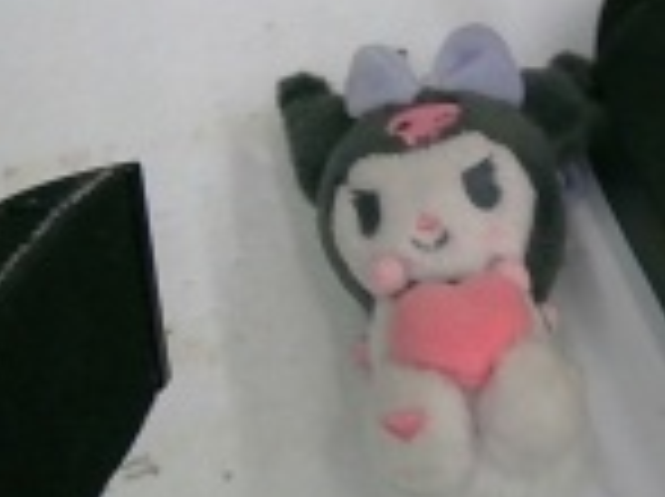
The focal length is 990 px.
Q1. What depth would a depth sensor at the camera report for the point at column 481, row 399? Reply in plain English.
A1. It's about 20.0 cm away.

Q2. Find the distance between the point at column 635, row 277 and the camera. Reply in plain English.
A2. The point at column 635, row 277 sits about 26.6 cm away.

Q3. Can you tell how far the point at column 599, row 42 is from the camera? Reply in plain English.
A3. Estimated at 28.1 cm.

